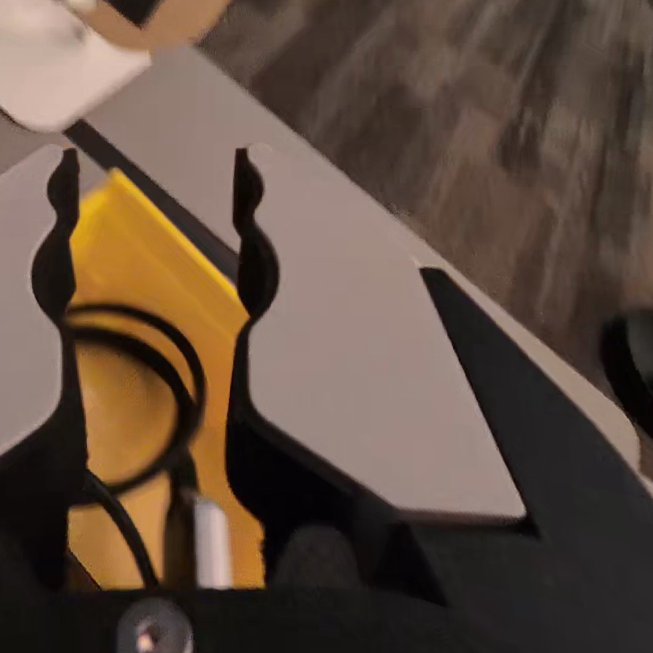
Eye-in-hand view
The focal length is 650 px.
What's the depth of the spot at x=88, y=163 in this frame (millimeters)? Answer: 444
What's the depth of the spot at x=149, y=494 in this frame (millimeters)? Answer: 387
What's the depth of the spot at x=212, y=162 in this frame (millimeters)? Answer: 516
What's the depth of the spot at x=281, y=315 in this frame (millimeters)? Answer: 89
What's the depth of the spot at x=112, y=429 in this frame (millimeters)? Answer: 385
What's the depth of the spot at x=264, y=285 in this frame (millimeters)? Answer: 96
